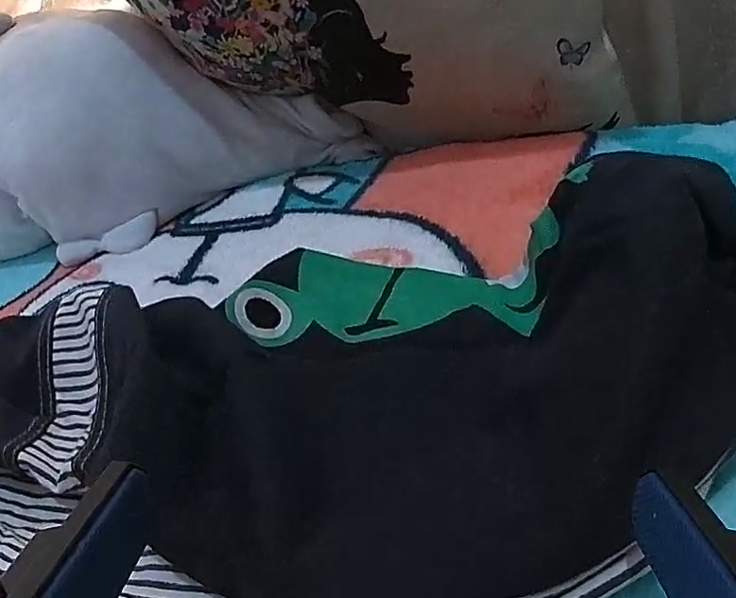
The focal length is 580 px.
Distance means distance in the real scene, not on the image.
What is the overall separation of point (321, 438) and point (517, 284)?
0.361 feet

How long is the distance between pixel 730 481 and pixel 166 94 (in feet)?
1.31

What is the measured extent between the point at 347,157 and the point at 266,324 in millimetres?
214

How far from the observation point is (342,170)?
15.32 inches

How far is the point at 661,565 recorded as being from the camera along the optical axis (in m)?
0.09

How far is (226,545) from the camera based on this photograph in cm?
14.7

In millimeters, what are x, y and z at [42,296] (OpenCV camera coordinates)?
(-247, -2, 391)

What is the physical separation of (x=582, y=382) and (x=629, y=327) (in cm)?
2.0

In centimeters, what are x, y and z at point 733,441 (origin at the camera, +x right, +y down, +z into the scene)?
(9.5, 3.8, 12.7)

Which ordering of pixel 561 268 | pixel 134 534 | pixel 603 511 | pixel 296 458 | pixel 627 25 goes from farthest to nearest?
1. pixel 627 25
2. pixel 561 268
3. pixel 296 458
4. pixel 603 511
5. pixel 134 534

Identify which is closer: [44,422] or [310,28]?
[44,422]

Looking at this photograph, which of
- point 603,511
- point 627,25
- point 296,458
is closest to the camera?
point 603,511

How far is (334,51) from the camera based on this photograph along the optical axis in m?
0.33

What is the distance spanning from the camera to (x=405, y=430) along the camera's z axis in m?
0.17

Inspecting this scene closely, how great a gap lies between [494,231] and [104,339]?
0.18 meters

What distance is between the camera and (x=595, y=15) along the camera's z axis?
0.971ft

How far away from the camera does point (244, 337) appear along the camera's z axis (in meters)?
0.21

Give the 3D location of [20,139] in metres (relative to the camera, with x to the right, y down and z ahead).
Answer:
(-0.271, -0.122, 0.380)

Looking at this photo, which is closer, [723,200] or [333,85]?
[723,200]

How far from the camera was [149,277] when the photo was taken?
0.36 meters

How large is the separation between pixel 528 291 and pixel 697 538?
0.15 meters

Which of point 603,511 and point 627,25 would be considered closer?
point 603,511

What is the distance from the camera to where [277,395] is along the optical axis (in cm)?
18.2
